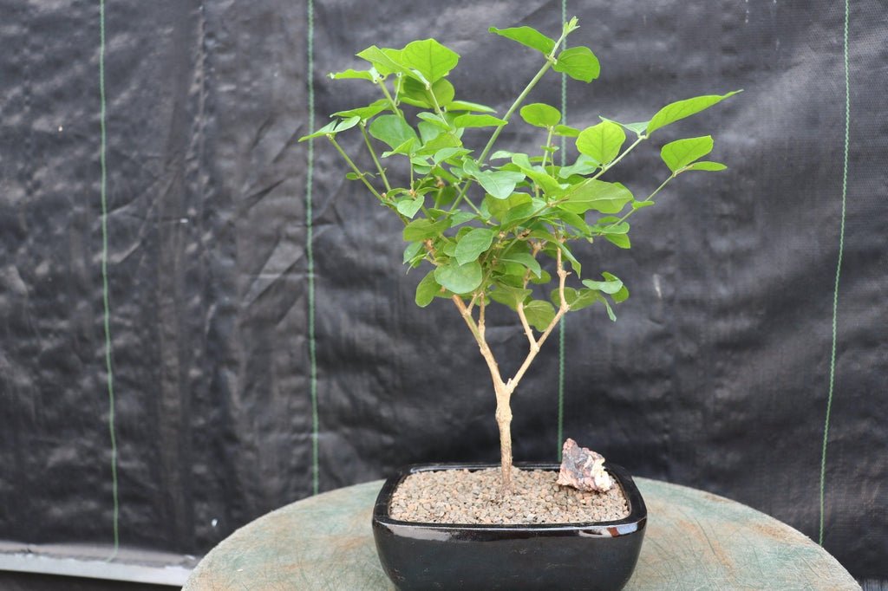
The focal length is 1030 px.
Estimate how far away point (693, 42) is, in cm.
106.1
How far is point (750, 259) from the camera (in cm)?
106.8
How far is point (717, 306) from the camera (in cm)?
107.9
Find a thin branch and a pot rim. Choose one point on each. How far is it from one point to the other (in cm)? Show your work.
Thin branch: pixel (546, 332), depth ~ 82.3 cm
Pot rim: pixel (541, 528), depth ~ 73.6 cm
Difference in the image plane ~ 13.7 cm
Depth difference = 82.3 - 73.6 = 8.7 cm
Distance = sqrt(difference in the image plane**2 + depth difference**2) = sqrt(13.7**2 + 8.7**2) = 16.2 cm
